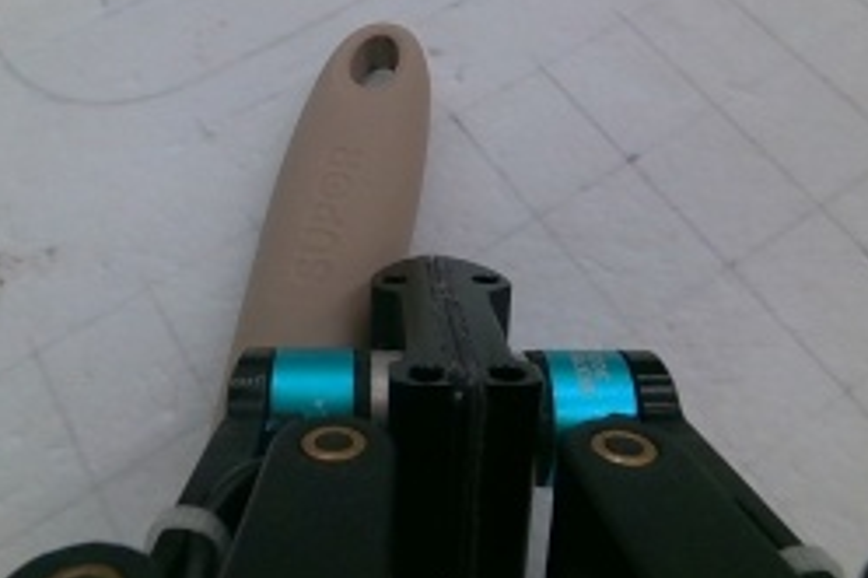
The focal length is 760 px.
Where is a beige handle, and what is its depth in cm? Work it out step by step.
Position in the image: (348, 190)
Opposite edges: (276, 182), (411, 220)
Size in the image = sqrt((411 - 276)**2 + (220 - 182)**2) = 140 px
Actual size ~ 1.8 cm
Distance = focal length * actual size / size in the image = 760 * 1.8 / 140 = 9.8 cm
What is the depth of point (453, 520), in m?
0.074
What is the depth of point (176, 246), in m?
0.123
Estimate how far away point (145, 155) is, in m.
0.131
